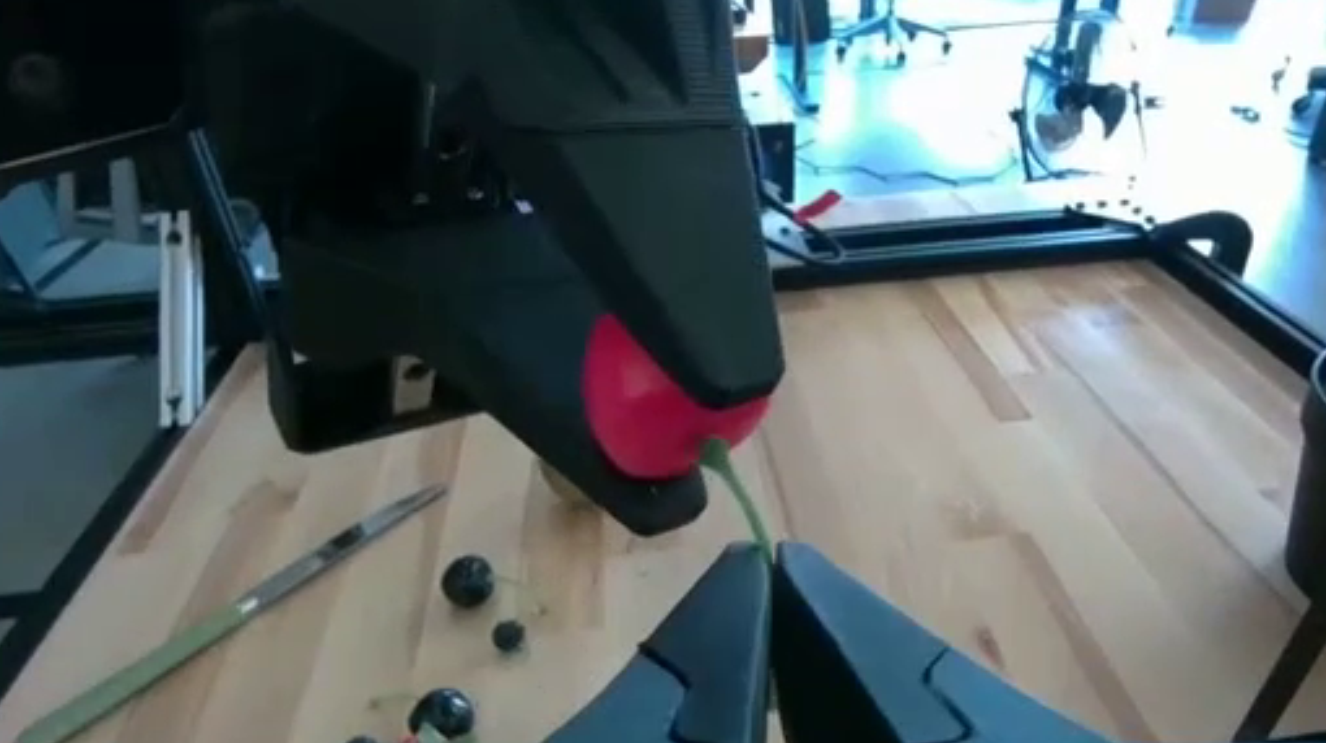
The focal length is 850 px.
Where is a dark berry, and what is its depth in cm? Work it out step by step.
Position in the image: (440, 713)
Opposite edges: (409, 714), (474, 714)
Apparent size = 474 - 409 = 65 px
Real size ≈ 2.6 cm
Distance = focal length * real size / apparent size = 850 * 2.6 / 65 = 34.0 cm
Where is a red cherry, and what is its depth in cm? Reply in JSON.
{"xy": [648, 422], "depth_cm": 10.2}
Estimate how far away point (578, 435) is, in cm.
11.6
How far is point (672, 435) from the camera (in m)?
0.103
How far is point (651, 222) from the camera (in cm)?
9.5
